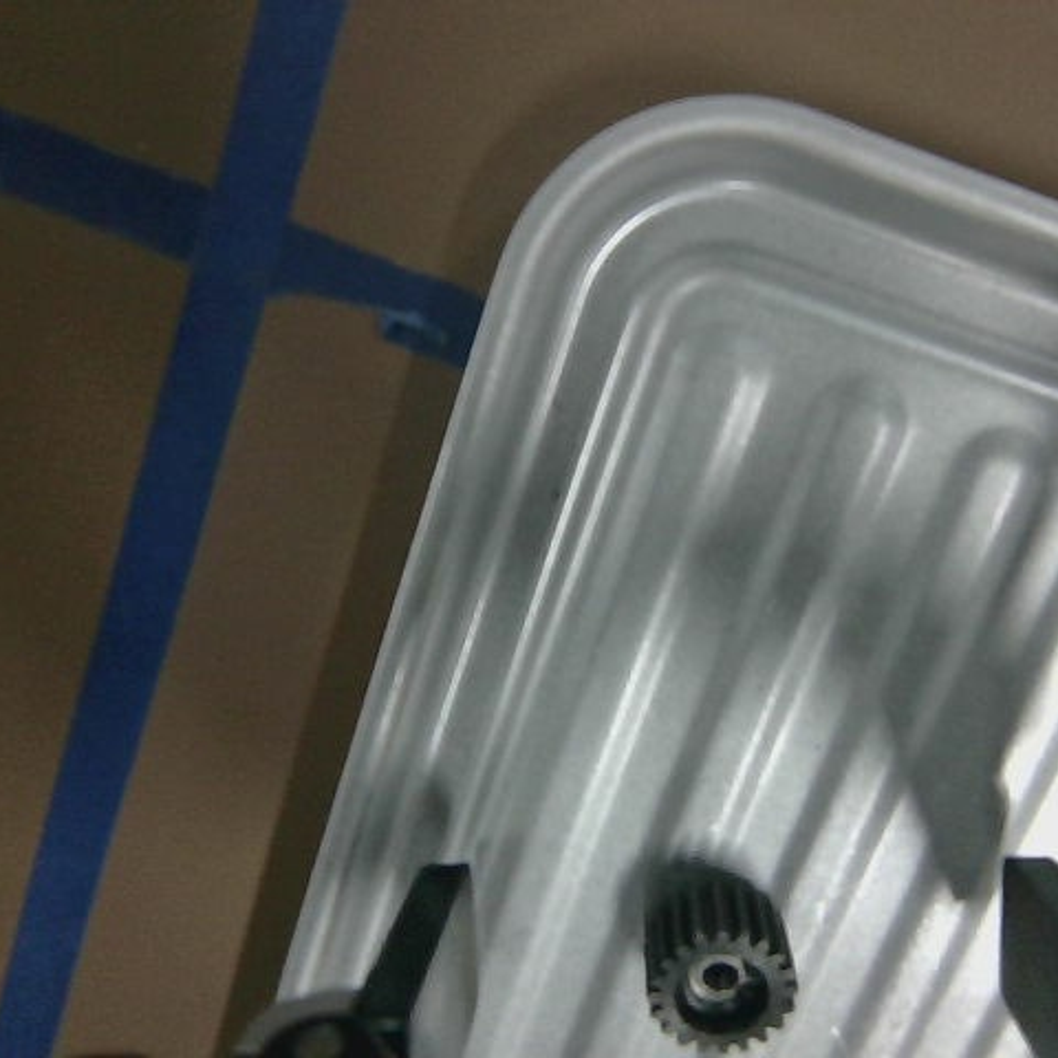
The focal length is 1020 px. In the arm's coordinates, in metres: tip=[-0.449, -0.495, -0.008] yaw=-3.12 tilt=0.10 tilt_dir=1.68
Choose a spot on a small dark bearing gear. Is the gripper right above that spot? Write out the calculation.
Small dark bearing gear: at (724, 981)
Going straight down, the gripper lands at: (734, 905)
Gap right in the picture ~ -0.003 m
Gap up in the picture ~ -0.004 m
Picture right, in the arm's axes = (cos(yaw), sin(yaw)) = (cos(-3.12), sin(-3.12)) = (-1.000, -0.022)
Picture up, in the arm's axes = (-sin(yaw), cos(yaw)) = (0.022, -1.000)
Move = gap right * picture right + gap up * picture up = -0.003 * (-1.000, -0.022) + (-0.004) * (0.022, -1.000) = (0.003, 0.004) m
New position = tip + move = (-0.449, -0.495) + (0.003, 0.004) = (-0.446, -0.491) m
Distance to move = sqrt(0.003**2 + 0.004**2) = 0.005 m
Lined up (within 0.02 m)? 0.005 < 0.02, so yes
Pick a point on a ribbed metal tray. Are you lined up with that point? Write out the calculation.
Ribbed metal tray: at (889, 530)
Going straight down, the gripper lands at: (734, 905)
Gap right in the picture ~ 0.020 m
Gap up in the picture ~ 0.062 m
Picture right, in the arm's axes = (cos(yaw), sin(yaw)) = (cos(-3.12), sin(-3.12)) = (-1.000, -0.022)
Picture up, in the arm's axes = (-sin(yaw), cos(yaw)) = (0.022, -1.000)
Move = gap right * picture right + gap up * picture up = 0.020 * (-1.000, -0.022) + 0.062 * (0.022, -1.000) = (-0.019, -0.062) m
New position = tip + move = (-0.449, -0.495) + (-0.019, -0.062) = (-0.468, -0.557) m
Distance to move = sqrt((-0.019)**2 + (-0.062)**2) = 0.065 m
Lined up (within 0.02 m)? 0.065 >= 0.02, so no
